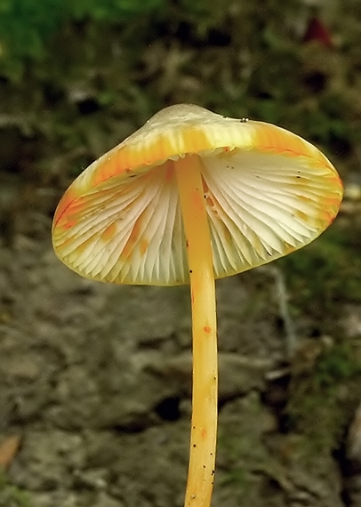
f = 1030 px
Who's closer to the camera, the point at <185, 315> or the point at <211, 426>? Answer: the point at <211, 426>
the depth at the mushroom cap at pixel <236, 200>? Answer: 0.082m
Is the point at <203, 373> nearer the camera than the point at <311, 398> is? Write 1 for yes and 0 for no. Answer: 1
